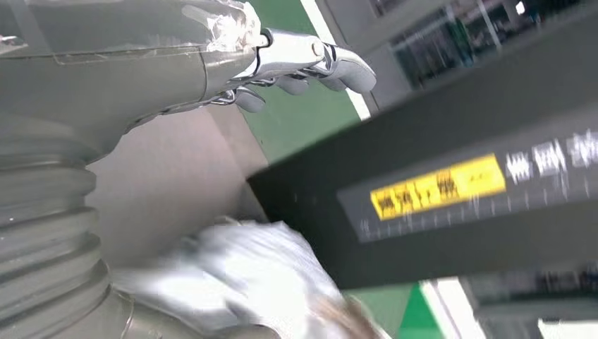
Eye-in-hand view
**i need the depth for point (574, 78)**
Around 15.7cm.

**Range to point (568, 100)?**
Around 16.1cm.

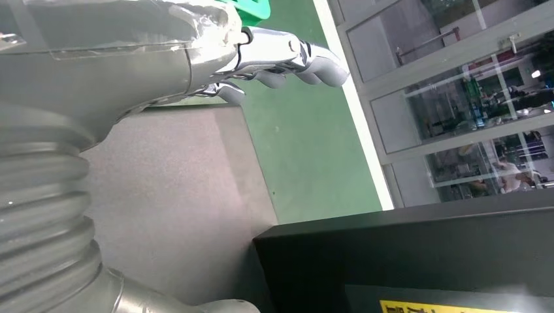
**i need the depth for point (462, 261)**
Around 16.8cm.

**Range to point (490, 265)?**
Around 15.9cm.

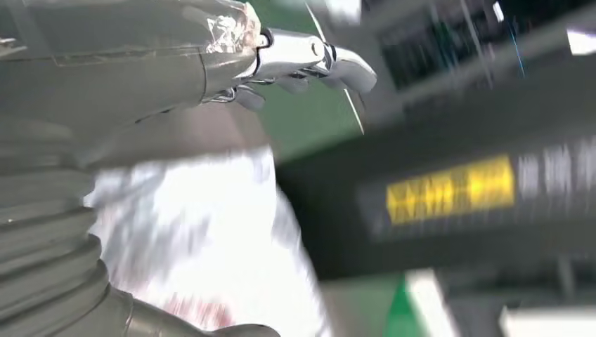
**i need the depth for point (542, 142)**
Around 19.2cm.

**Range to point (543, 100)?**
Around 18.5cm.

